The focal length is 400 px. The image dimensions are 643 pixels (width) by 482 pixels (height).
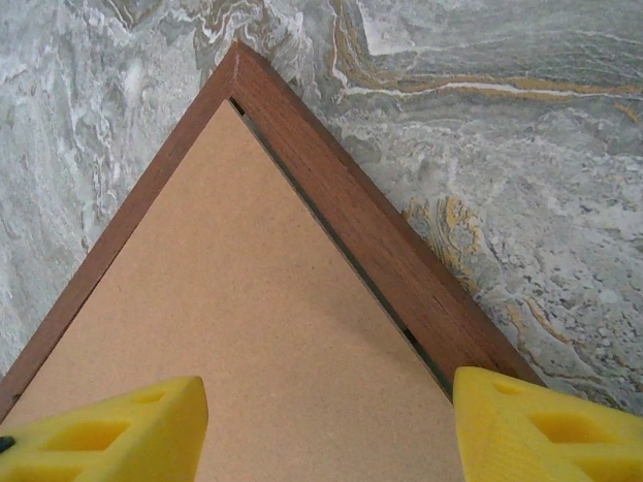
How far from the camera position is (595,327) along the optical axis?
0.096 meters

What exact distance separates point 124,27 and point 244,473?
221mm

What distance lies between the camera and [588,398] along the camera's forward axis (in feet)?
0.315

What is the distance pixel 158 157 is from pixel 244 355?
9.0 centimetres

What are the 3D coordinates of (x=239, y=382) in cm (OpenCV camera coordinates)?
(-2.9, 5.1, 14.4)

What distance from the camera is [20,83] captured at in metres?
0.273

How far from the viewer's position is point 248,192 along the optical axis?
14.3 cm

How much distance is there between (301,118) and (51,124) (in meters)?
0.200

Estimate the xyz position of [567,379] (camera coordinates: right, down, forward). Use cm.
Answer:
(6.1, 3.4, 9.9)

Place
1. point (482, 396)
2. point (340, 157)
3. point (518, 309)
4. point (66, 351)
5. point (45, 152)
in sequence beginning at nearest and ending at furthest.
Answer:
point (482, 396) → point (518, 309) → point (340, 157) → point (66, 351) → point (45, 152)

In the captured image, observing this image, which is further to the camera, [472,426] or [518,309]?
[518,309]

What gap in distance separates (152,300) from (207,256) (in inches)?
1.49

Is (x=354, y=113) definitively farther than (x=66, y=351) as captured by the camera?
No

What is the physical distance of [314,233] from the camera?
12.9 cm

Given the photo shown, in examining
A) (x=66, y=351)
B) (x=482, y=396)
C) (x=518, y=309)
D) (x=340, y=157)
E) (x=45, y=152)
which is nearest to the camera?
(x=482, y=396)

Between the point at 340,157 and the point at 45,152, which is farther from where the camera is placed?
the point at 45,152

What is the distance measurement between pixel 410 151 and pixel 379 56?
35mm

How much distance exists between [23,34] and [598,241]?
35.6 cm

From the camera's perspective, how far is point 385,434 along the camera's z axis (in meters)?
0.116

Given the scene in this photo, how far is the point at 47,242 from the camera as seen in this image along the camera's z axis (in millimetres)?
239

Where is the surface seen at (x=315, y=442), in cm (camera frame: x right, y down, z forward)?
(-0.2, 6.4, 12.8)

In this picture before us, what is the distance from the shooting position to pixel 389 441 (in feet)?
0.377

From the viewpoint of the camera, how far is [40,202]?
247 millimetres
